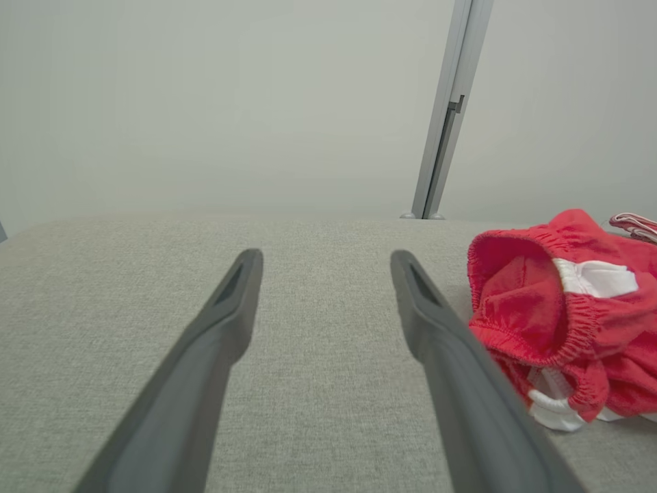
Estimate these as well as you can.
is the spot at pixel column 348, row 72 behind the spot at pixel column 246, row 378 depth-wise
Return a boolean.

True

What distance separates the spot at pixel column 135, row 368 from the camera?

It's 0.232 m away.

the depth at the spot at pixel column 471, row 79?

It's 0.633 m away.

How far off is the spot at pixel column 389, row 440 from whoever took this picture?

It's roughly 0.199 m from the lens.

Which has the larger depth value, the spot at pixel column 156, row 274 or the spot at pixel column 55, row 74?

The more distant is the spot at pixel column 55, row 74.

I want to know how far the spot at pixel column 156, row 274 is from the spot at pixel column 246, row 378.

Looks like 0.156 m.

The spot at pixel column 471, row 79 and the spot at pixel column 55, row 74: distance?

They're about 0.794 m apart.

